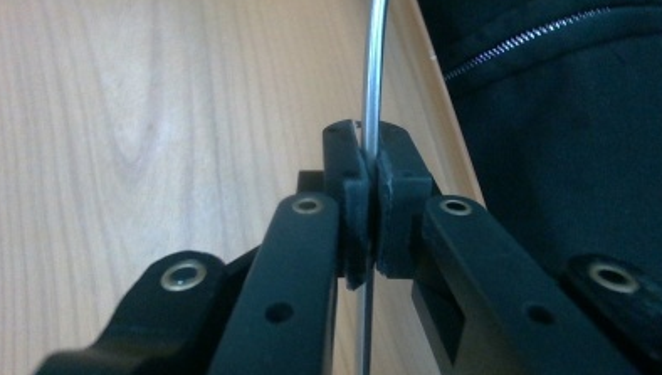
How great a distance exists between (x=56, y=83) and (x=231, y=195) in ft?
0.316

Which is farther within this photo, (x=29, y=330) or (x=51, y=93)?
(x=51, y=93)

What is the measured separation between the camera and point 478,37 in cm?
17.3

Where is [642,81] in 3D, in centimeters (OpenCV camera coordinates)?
(12.8, -4.4, 14.7)

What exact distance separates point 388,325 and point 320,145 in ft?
0.274

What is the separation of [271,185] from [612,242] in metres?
0.152

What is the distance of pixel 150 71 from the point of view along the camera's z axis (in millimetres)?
170

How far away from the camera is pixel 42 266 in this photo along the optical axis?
15.0 cm

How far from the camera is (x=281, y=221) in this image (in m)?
0.075

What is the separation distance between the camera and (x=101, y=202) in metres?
0.156

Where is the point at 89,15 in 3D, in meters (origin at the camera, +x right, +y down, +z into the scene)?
(-0.115, -0.082, 0.175)

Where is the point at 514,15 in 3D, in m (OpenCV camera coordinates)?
(0.082, -0.076, 0.160)

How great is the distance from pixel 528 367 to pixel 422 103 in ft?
0.472

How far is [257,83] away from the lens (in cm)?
17.2

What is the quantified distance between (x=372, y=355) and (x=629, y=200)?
12.8cm

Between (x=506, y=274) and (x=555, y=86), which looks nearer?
(x=506, y=274)

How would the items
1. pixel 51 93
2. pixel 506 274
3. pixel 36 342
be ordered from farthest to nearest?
pixel 51 93, pixel 36 342, pixel 506 274

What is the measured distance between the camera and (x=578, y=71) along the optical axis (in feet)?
0.498

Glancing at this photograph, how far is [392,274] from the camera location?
9.1cm

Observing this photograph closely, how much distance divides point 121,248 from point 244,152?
2.55 inches

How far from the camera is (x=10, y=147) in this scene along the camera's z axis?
0.523 ft

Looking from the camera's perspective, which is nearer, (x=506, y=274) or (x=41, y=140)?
(x=506, y=274)

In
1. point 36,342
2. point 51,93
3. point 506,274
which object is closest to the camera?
point 506,274
